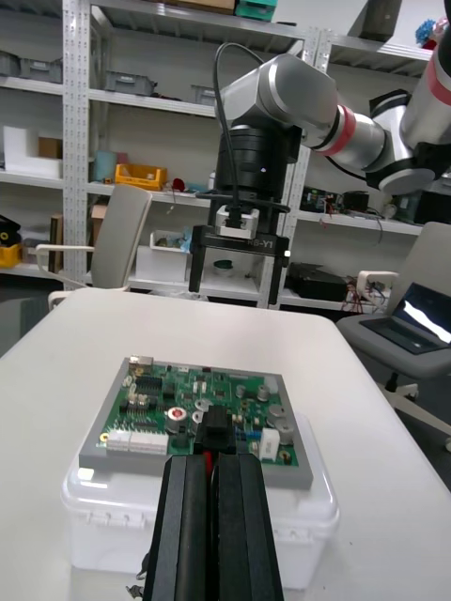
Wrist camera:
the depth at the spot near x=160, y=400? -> Roughly 0.37 meters
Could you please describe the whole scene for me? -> A green circuit board in a grey frame rests on a translucent plastic box on a white table, with a dark gripper extending toward it from the bottom of the view. A silver and black robot arm with red bands hangs above the far side of the table. Behind it are office chairs, one holding a laptop, and metal shelves filled with bins and assorted equipment.
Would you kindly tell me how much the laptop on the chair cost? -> The photo can't show its price.
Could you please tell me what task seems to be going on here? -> A gripper appears to be reaching toward a green circuit board, perhaps to work on it or handle a part of it.
